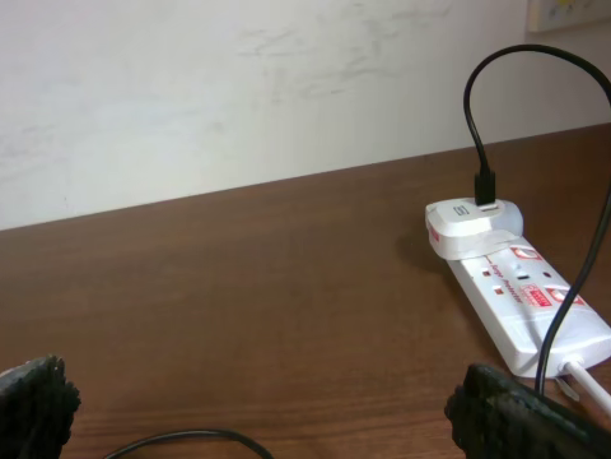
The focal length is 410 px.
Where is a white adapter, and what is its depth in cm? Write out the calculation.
Pixel: (471, 230)
Edge pixels: (471, 199), (479, 255)
Apparent size = √((479 − 471)² + (255 − 199)²) = 57 px
True size ≈ 4.7 cm
Depth = focal length × true size ÷ apparent size = 410 × 4.7 ÷ 57 = 33.8 cm
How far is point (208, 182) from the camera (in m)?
0.639
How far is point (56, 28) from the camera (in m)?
0.536
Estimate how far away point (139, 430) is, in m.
0.292
